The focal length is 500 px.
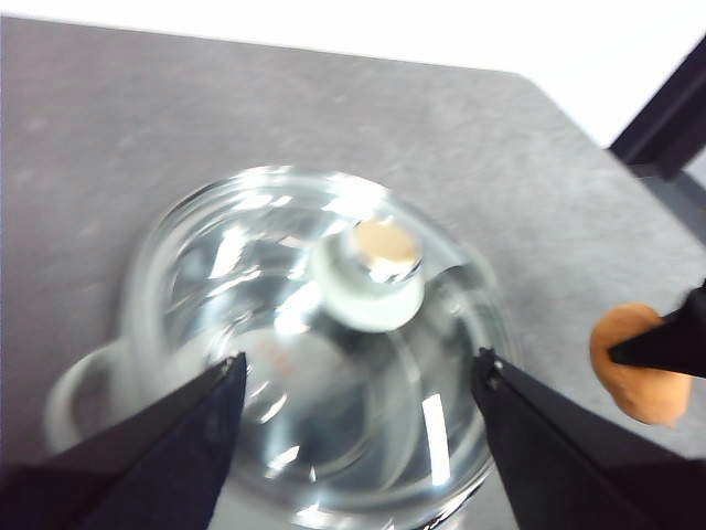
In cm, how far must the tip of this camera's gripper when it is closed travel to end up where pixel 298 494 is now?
12.2

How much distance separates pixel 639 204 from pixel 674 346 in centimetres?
70.0

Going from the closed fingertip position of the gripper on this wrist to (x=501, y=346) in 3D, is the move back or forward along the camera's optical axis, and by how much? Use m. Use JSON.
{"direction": "forward", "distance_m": 0.208}

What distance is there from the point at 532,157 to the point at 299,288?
598 mm

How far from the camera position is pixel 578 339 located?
0.59 metres

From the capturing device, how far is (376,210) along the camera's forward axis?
1.253ft

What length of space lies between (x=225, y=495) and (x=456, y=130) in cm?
70.6

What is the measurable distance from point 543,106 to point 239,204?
0.87 meters

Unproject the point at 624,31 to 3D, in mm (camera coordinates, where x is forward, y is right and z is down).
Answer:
(1127, 590, -526)

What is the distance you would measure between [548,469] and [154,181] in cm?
48.6

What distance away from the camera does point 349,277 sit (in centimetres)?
26.4

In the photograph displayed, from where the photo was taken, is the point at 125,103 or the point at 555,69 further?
the point at 555,69

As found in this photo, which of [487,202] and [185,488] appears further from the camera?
[487,202]

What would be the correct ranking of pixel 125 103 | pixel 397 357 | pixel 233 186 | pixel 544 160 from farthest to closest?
pixel 544 160 → pixel 125 103 → pixel 397 357 → pixel 233 186

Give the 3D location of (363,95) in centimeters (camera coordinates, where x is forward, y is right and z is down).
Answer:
(77.3, 0.3, -26.3)

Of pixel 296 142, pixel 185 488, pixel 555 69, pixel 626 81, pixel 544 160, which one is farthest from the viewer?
pixel 626 81

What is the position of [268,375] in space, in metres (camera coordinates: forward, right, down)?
(0.397, -0.074, 0.087)

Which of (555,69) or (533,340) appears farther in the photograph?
(555,69)

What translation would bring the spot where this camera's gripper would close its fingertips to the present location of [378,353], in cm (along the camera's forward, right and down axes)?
(28.1, 1.4, 4.6)

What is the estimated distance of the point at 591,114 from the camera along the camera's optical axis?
1366 millimetres

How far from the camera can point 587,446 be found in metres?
0.08

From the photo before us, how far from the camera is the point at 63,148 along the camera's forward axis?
48.2 cm

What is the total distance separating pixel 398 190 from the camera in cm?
64.8

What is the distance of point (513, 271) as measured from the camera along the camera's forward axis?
63.0 centimetres

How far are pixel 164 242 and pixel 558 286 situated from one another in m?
0.51

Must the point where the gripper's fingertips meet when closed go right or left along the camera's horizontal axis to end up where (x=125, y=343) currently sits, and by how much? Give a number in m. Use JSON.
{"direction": "left", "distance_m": 0.115}

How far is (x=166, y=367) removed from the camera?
24.5 centimetres
